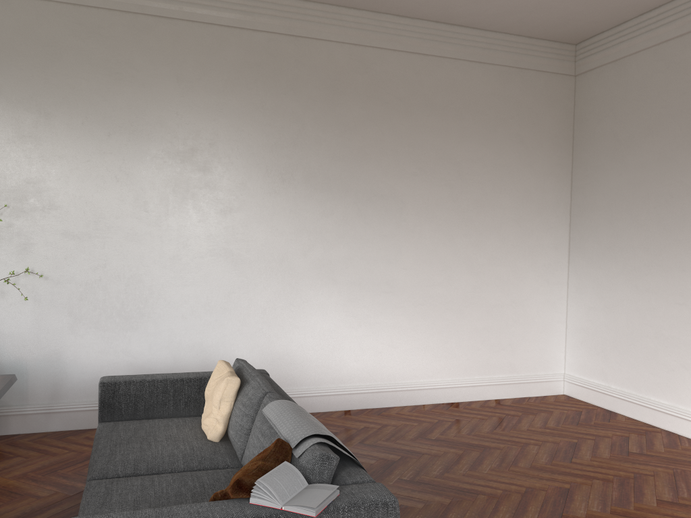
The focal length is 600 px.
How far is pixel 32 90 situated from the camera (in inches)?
197

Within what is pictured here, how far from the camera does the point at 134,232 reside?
532cm

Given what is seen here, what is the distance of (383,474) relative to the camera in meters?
4.33

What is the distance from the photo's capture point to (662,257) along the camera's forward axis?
18.6 ft

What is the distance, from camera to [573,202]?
6.83 meters

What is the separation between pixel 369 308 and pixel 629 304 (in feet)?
8.62

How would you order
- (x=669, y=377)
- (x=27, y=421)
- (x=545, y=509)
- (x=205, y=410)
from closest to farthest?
1. (x=545, y=509)
2. (x=205, y=410)
3. (x=27, y=421)
4. (x=669, y=377)

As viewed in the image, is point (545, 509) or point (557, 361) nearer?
point (545, 509)

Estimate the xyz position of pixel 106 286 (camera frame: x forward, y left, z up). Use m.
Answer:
(5.27, 2.11, -0.13)

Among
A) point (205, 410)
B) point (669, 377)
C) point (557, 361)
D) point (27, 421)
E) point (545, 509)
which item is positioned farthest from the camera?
point (557, 361)

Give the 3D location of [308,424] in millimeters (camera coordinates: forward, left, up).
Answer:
(2813, 173, -717)

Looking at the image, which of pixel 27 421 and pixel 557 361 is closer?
pixel 27 421

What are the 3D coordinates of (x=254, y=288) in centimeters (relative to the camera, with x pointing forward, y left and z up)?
(570, 87, -16)

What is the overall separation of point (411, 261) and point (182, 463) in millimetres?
3443

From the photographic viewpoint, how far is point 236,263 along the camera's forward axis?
5.64 meters

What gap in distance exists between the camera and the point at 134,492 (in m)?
2.98

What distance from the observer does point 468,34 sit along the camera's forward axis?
632 cm

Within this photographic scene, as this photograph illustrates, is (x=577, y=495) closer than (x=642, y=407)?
Yes

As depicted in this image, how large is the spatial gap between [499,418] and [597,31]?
4.19 m

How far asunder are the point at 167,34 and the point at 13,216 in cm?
207

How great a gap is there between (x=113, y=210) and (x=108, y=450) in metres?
2.40

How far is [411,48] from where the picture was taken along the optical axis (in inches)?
241

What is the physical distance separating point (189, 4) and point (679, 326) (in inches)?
209
